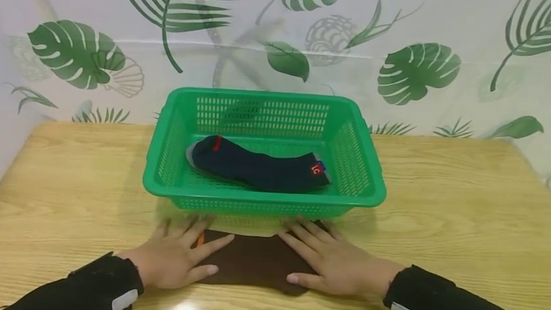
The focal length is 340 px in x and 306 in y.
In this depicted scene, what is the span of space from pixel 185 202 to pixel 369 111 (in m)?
0.415

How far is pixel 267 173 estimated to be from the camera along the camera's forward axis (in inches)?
24.16

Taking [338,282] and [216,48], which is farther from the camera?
[216,48]

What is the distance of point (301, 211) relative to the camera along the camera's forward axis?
557 millimetres

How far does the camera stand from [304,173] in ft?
2.037

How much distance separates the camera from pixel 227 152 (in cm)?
62.5

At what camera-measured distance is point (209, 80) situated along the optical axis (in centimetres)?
62.7

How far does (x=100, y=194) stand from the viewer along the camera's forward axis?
1.847 feet

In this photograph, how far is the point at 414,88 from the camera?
2.184ft

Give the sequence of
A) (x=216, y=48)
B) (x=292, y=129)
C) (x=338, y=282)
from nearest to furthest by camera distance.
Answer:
1. (x=338, y=282)
2. (x=216, y=48)
3. (x=292, y=129)

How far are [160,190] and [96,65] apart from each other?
28.1cm

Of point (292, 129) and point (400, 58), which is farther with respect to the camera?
point (292, 129)

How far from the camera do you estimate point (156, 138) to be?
0.527m

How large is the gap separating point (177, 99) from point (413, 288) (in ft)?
1.563

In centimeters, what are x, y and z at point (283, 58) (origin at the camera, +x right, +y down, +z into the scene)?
(1.3, -18.2, 58.4)

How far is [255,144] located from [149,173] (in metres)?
0.248

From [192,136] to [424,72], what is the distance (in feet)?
1.474

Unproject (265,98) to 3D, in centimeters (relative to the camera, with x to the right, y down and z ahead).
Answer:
(-2.0, -12.0, 65.5)

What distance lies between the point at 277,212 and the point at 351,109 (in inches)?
9.76

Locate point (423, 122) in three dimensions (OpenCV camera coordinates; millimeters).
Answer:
(308, -75, 743)

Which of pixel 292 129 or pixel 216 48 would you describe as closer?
pixel 216 48

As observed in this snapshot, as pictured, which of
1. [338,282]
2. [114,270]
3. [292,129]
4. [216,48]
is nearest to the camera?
[114,270]

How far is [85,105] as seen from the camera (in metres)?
0.643
